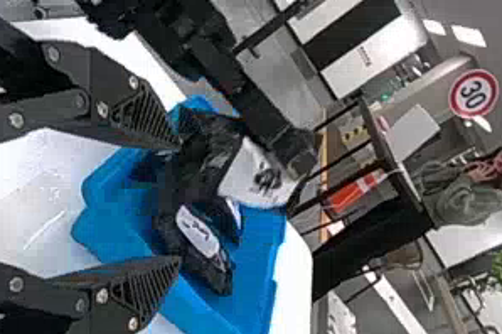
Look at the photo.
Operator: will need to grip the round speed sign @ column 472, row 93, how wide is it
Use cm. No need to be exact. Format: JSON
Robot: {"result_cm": 40}
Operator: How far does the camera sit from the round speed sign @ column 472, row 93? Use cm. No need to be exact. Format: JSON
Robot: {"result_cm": 328}
